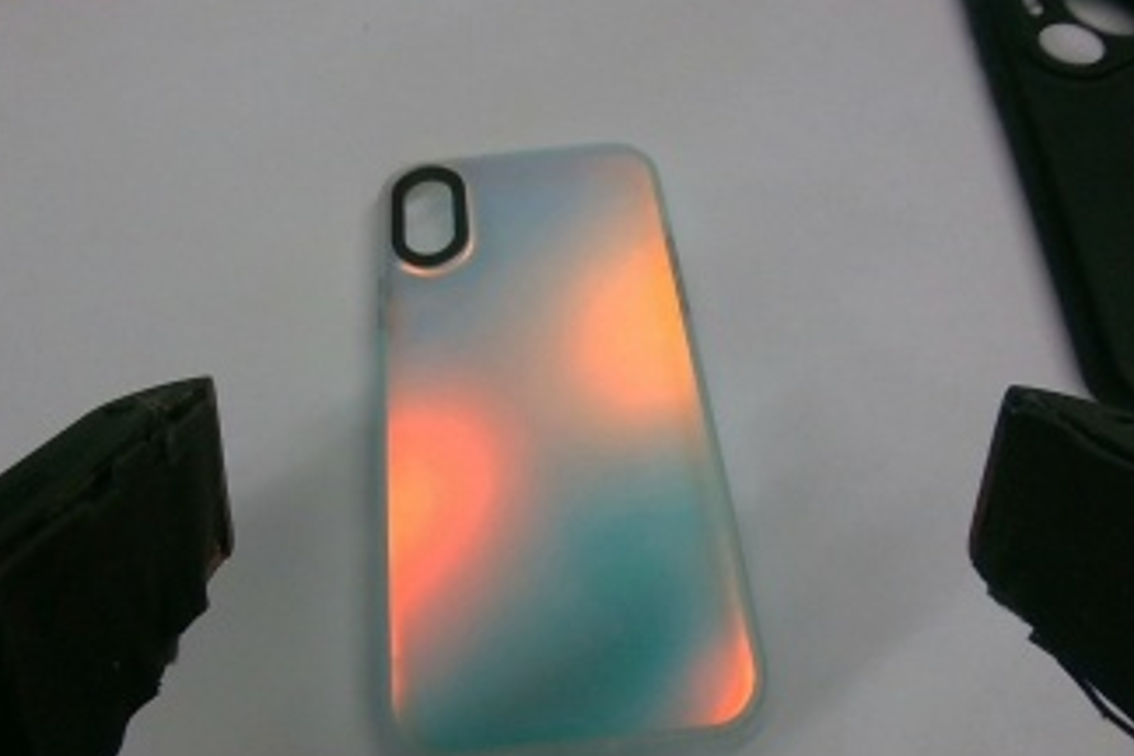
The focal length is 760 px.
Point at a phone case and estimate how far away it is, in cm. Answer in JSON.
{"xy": [558, 463], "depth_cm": 16.3}
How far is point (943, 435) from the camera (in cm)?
17.4
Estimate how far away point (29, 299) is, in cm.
19.4
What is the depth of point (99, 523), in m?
0.063
